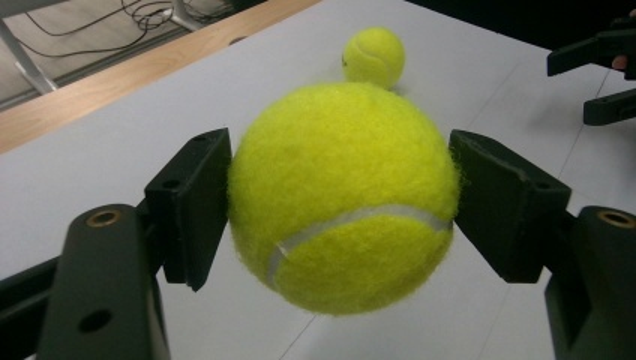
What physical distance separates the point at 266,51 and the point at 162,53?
15.1 centimetres

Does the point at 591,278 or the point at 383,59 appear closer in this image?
the point at 591,278

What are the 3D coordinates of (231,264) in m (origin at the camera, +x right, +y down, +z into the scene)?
(-0.060, 0.059, 0.227)

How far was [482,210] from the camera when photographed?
9.2cm

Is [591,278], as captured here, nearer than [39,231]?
Yes

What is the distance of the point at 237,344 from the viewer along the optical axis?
195 mm

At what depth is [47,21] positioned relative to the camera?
180.8 cm

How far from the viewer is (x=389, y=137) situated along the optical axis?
0.08m

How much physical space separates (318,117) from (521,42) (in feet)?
1.66

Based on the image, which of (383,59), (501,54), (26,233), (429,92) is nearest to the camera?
(26,233)

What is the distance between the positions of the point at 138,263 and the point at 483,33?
0.55m

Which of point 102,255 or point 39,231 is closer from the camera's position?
point 102,255

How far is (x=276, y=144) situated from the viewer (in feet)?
0.28

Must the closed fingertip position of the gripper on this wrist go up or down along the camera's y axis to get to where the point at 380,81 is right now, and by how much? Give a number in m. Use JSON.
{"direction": "up", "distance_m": 0.095}

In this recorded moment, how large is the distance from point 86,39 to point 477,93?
6.765ft

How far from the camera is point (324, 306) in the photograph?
0.296 feet

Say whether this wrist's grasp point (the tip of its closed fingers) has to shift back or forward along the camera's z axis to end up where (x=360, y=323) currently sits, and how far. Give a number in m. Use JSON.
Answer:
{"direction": "forward", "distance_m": 0.098}

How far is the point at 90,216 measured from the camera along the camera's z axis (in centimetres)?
7.3

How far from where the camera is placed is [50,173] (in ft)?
0.90

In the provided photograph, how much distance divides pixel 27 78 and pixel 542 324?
6.383 feet

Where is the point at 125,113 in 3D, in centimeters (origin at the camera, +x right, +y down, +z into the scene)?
(-19.6, -6.8, 32.9)

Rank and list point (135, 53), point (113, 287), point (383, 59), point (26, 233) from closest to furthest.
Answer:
point (113, 287), point (26, 233), point (383, 59), point (135, 53)

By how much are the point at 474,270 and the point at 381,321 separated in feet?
0.27

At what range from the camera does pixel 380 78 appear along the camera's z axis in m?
0.33

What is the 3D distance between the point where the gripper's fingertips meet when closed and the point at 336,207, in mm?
32

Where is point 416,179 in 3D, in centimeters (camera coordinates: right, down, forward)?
(2.5, 0.0, 8.3)

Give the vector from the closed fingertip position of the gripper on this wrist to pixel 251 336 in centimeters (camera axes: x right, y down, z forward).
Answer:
(-4.5, 10.0, 9.0)
